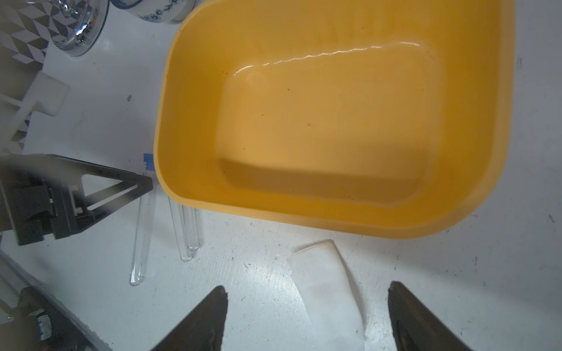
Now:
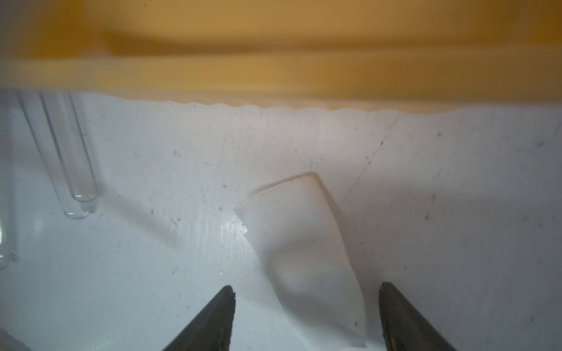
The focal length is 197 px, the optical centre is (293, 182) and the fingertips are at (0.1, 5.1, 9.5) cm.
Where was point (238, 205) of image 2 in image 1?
[287, 257]
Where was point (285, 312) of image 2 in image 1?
[314, 328]
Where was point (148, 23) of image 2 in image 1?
[244, 157]
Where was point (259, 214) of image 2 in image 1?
[300, 263]
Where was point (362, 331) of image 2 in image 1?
[361, 336]
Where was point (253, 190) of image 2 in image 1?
[296, 248]
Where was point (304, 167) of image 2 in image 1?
[326, 236]
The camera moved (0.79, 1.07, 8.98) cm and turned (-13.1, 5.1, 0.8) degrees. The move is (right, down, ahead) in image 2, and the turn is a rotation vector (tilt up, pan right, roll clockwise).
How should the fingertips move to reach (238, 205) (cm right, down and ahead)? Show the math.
Match in image 1: (287, 257)
Lens distortion: small
Without the rotation = (287, 257) rotated by (13.1, -5.1, -0.8) degrees = (271, 209)
Parallax in x = 271 - 238 = 33 px
Pixels from centre = 271 - 293 = -22 px
Depth = (focal length × move right - pixels from centre × move ahead) / parallax = (197 × 0.79 - (-22) × 8.98) / 33 = (155.63 - (-197.56)) / 33 = 353.19 / 33 = 10.7 cm
Right of the camera = (x - centre x) × depth / focal length = (238 - 293) × 10.7 / 197 = -3.0 cm
Down from the camera = (y - centre y) × depth / focal length = (205 - 182) × 10.7 / 197 = 1.2 cm
From the fingertips = (right, down, depth) - fingertips = (-3.0, 1.2, 10.7) - (0.1, 5.1, 9.5) = (-3.1, -3.9, 1.2) cm
If I closed now, would that point be between the fingertips? no
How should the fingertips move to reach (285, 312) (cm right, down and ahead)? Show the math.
Match in image 1: (314, 328)
Lens distortion: small, but non-square pixels can throw off triangulation
Depth ≈ 10.9 cm
Right of the camera ≈ -0.5 cm
Down from the camera ≈ 6.7 cm
From the fingertips = (right, down, depth) - fingertips = (-0.5, 6.7, 10.9) - (0.1, 5.1, 9.5) = (-0.6, 1.6, 1.4) cm
If I closed now, would that point be between the fingertips? no
